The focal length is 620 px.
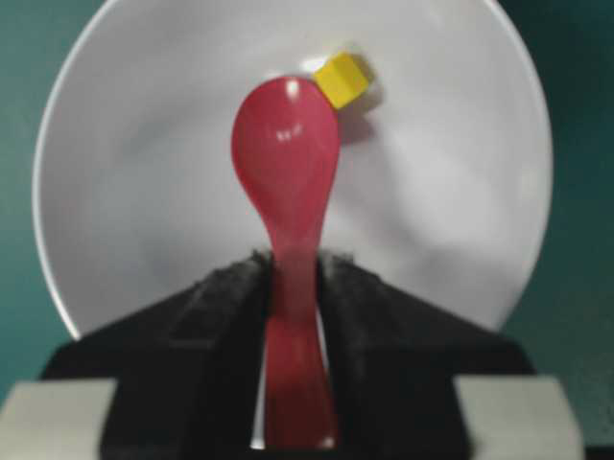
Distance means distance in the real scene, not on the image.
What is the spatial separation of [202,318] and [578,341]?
16.7 centimetres

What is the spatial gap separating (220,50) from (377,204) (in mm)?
73

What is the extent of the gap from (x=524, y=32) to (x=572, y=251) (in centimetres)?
7.7

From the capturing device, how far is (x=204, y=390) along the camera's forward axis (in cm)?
7.9

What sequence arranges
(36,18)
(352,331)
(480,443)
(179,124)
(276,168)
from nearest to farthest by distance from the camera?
(480,443), (352,331), (276,168), (179,124), (36,18)

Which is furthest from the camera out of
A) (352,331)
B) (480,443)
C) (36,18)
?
(36,18)

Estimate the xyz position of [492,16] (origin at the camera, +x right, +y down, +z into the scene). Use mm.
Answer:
(45, -53, 149)

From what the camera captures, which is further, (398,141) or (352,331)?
(398,141)

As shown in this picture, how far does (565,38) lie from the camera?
21.1 cm

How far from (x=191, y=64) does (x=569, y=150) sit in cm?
13.1

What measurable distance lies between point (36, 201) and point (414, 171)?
119 mm

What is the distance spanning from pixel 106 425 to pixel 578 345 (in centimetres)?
19.5

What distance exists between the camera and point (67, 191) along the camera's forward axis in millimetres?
194

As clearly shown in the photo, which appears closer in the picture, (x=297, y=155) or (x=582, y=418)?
(x=297, y=155)

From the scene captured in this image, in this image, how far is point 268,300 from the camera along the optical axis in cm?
13.8

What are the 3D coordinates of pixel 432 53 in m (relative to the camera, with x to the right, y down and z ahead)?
(0.037, -0.054, 0.182)

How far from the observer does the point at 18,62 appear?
24.9cm

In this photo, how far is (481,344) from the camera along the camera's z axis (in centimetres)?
8.7

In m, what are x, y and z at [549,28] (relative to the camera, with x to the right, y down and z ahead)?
(0.083, -0.071, 0.211)

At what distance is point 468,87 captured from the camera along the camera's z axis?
0.582ft

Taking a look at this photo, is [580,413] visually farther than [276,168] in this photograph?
Yes

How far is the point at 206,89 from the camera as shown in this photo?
0.695ft

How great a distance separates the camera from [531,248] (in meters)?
0.17
